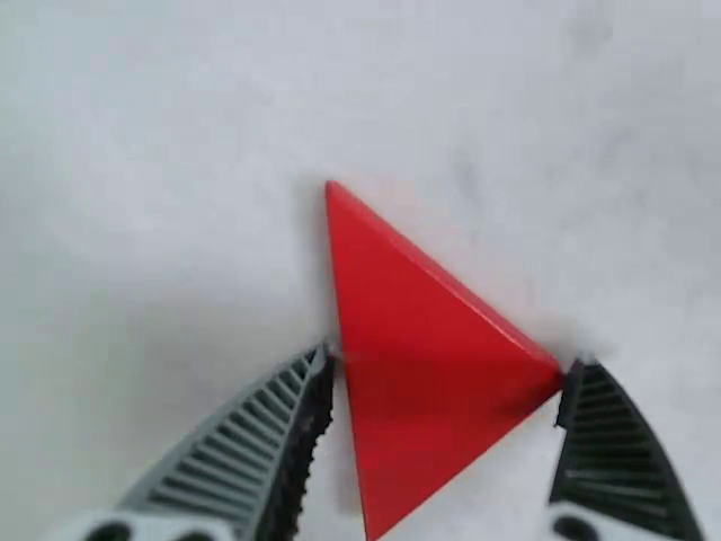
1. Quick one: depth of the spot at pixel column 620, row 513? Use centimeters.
about 7.7 centimeters
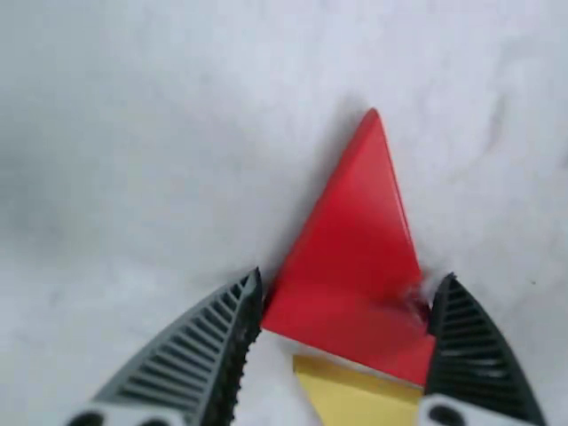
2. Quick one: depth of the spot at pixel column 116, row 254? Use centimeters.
about 12.6 centimeters
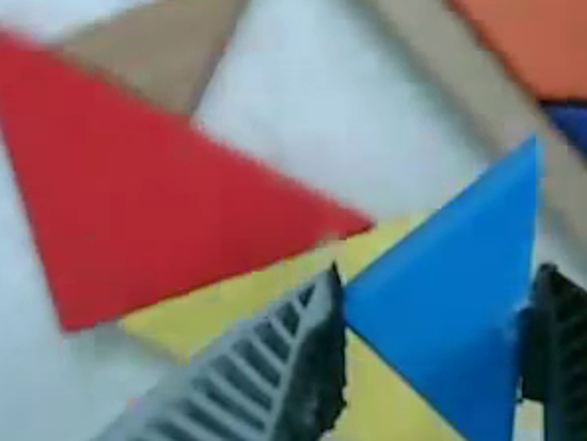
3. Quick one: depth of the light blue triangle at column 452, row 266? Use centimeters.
about 11.3 centimeters
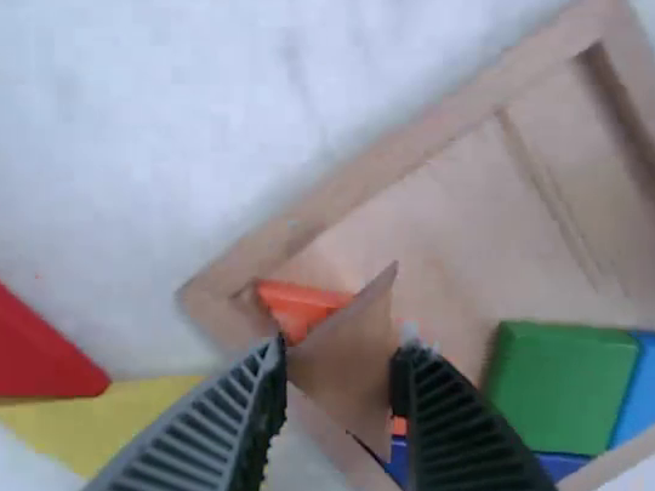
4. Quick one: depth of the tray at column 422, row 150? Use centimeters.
about 13.6 centimeters
